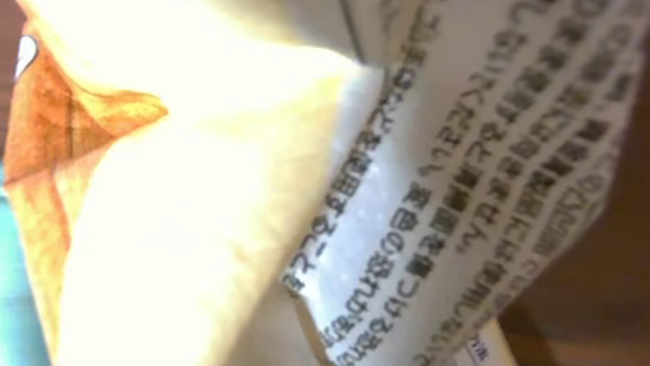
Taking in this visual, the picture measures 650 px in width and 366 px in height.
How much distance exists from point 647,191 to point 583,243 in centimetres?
2.5

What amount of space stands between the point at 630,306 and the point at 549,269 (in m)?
0.024

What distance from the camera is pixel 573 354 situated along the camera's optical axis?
137mm

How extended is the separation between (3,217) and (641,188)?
0.225 m

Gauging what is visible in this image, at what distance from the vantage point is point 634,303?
0.446 ft

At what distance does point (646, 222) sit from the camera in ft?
0.449

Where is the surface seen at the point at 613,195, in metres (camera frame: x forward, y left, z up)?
(0.139, -0.089, -0.004)

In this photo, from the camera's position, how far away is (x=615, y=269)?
5.41 inches

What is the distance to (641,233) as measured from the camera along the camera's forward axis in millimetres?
137

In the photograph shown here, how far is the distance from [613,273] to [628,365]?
0.027 meters

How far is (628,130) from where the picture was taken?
139 millimetres

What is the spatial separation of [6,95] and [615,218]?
0.745 ft

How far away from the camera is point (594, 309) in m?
0.137

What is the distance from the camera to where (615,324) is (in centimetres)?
13.6

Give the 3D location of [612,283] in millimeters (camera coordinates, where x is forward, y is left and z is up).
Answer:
(137, -87, -30)

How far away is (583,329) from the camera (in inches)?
5.41

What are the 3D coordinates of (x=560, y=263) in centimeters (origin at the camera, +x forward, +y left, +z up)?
(14.0, -7.2, -2.5)
